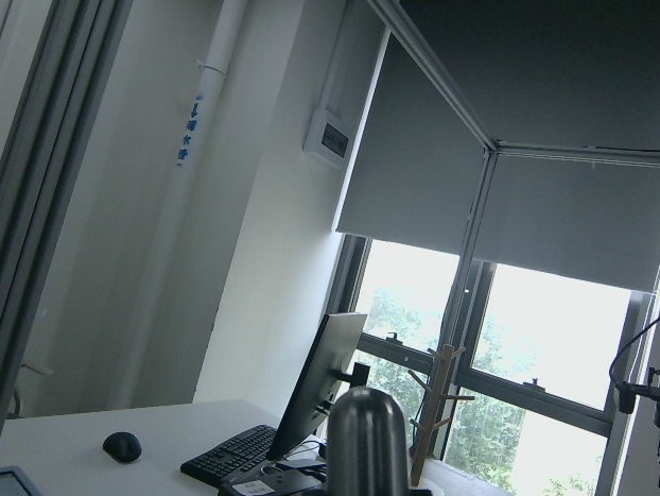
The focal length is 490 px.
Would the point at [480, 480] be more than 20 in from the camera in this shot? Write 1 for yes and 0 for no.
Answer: 1
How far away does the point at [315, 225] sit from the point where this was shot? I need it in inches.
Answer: I'd say 114.1 in.
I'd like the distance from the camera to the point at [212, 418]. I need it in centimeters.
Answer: The camera is 151.7 cm from the point at [212, 418].
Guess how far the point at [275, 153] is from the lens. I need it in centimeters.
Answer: Its depth is about 247.6 cm.
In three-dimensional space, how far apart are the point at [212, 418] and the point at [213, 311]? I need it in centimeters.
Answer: About 87.9 cm apart.
